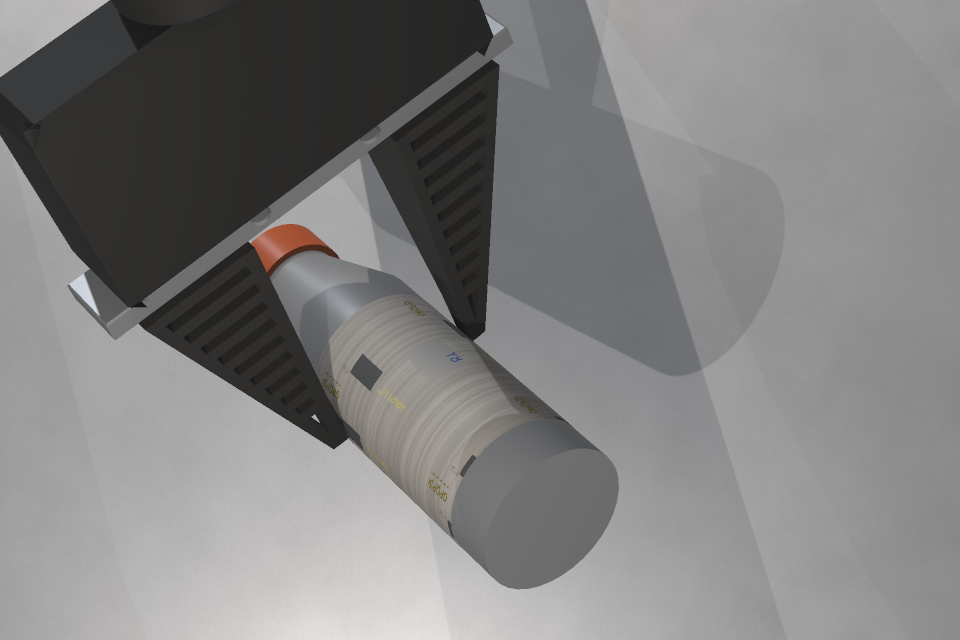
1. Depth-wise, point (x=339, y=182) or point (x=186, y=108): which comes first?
point (x=186, y=108)
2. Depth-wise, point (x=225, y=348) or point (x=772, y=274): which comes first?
point (x=225, y=348)
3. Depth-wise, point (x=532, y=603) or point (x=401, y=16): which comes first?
point (x=401, y=16)
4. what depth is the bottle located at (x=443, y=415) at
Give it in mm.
588 millimetres
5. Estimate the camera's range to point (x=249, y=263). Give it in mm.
553 millimetres
